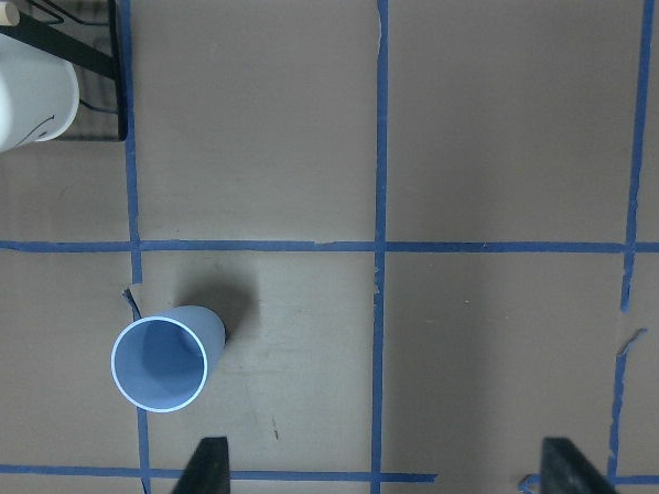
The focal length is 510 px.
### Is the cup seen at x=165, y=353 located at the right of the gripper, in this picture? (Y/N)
N

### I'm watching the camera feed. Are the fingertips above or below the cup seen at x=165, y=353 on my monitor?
The fingertips appear below the cup seen at x=165, y=353 in the frame.

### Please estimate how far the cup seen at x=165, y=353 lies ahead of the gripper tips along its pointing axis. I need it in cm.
Looks like 32.6 centimetres.

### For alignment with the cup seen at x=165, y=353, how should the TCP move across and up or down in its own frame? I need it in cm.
It's 18.4 centimetres left and 6.3 centimetres down.

